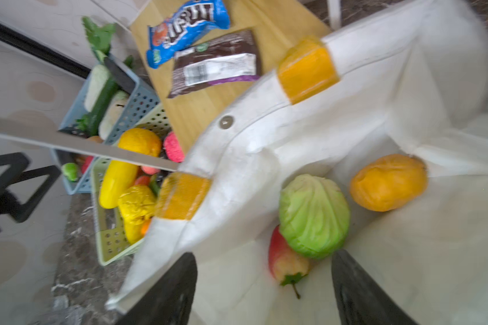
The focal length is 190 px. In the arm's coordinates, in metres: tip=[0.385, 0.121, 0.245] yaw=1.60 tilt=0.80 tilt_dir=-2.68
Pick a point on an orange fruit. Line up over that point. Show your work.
Orange fruit: pixel (388, 183)
Spot straight below the gripper: (311, 226)
Gap right in the picture ≈ 0.086 m
Gap up in the picture ≈ 0.045 m
Picture right, in the arm's axes = (cos(yaw), sin(yaw)) = (cos(1.60), sin(1.60)) = (-0.029, 1.000)
Picture up, in the arm's axes = (-sin(yaw), cos(yaw)) = (-1.000, -0.029)
Move = gap right × picture right + gap up × picture up = 0.086 × (-0.029, 1.000) + 0.045 × (-1.000, -0.029) = (-0.047, 0.085) m
Target = tip + move = (0.385, 0.121) + (-0.047, 0.085) = (0.338, 0.206) m
Distance to move = √((-0.047)² + 0.085²) = 0.097 m
Lined up before the move (within 0.02 m)? 0.097 ≥ 0.02, so no
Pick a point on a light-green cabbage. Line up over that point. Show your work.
Light-green cabbage: pixel (314, 215)
Spot straight below the gripper: (311, 226)
Gap right in the picture ≈ 0.004 m
Gap up in the picture ≈ 0.011 m
Picture right, in the arm's axes = (cos(yaw), sin(yaw)) = (cos(1.60), sin(1.60)) = (-0.029, 1.000)
Picture up, in the arm's axes = (-sin(yaw), cos(yaw)) = (-1.000, -0.029)
Move = gap right × picture right + gap up × picture up = 0.004 × (-0.029, 1.000) + 0.011 × (-1.000, -0.029) = (-0.011, 0.004) m
Target = tip + move = (0.385, 0.121) + (-0.011, 0.004) = (0.374, 0.125) m
Distance to move = √((-0.011)² + 0.004²) = 0.012 m
Lined up before the move (within 0.02 m)? 0.012 < 0.02, so yes
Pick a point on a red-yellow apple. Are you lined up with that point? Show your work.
Red-yellow apple: pixel (287, 261)
Spot straight below the gripper: (311, 226)
Gap right in the picture ≈ -0.042 m
Gap up in the picture ≈ -0.047 m
Picture right, in the arm's axes = (cos(yaw), sin(yaw)) = (cos(1.60), sin(1.60)) = (-0.029, 1.000)
Picture up, in the arm's axes = (-sin(yaw), cos(yaw)) = (-1.000, -0.029)
Move = gap right × picture right + gap up × picture up = -0.042 × (-0.029, 1.000) + (-0.047) × (-1.000, -0.029) = (0.048, -0.041) m
Target = tip + move = (0.385, 0.121) + (0.048, -0.041) = (0.433, 0.080) m
Distance to move = √(0.048² + (-0.041)²) = 0.063 m
Lined up (within 0.02 m)? 0.063 ≥ 0.02, so no
